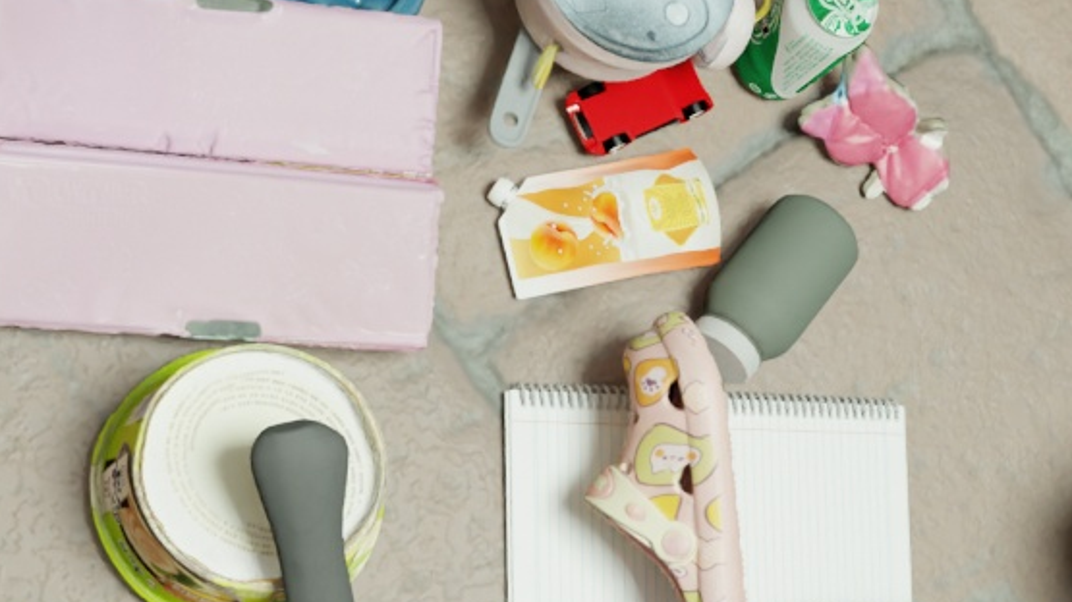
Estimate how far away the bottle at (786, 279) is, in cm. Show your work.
Opposite edges: (836, 209), (716, 361)
Physical size ≈ 11.0 cm
Size in the image = √((836 - 716)² + (361 - 209)²) = 194 px
Focal length ≈ 1770 px
Distance = focal length · physical size / size in the image = 1770 · 11.0 / 194 = 100.4 cm
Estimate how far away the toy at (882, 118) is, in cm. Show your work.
Opposite edges: (838, 80), (945, 188)
Physical size ≈ 9.1 cm
Size in the image = √((945 - 838)² + (188 - 80)²) = 152 px
Distance = focal length · physical size / size in the image = 1770 · 9.1 / 152 = 106.0 cm
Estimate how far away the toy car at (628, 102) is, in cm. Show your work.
Opposite edges: (568, 127), (700, 75)
Physical size ≈ 8.1 cm
Size in the image = √((700 - 568)² + (127 - 75)²) = 142 px
Distance = focal length · physical size / size in the image = 1770 · 8.1 / 142 = 101.0 cm
